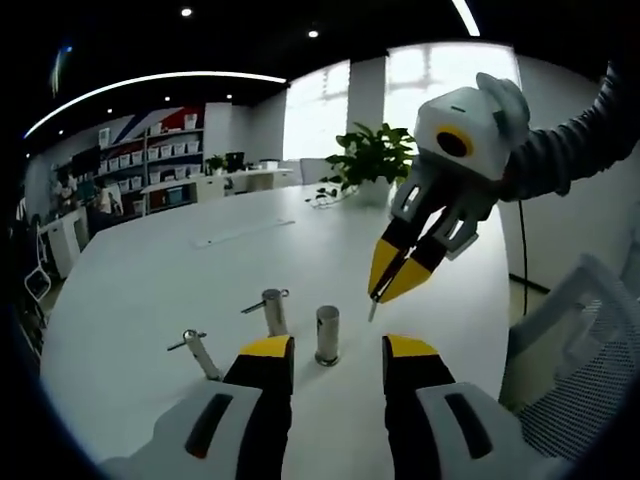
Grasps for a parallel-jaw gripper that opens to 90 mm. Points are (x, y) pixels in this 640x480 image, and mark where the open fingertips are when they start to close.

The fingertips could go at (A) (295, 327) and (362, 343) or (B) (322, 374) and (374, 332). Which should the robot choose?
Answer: A

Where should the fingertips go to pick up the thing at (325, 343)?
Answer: [[305, 335], [349, 337]]

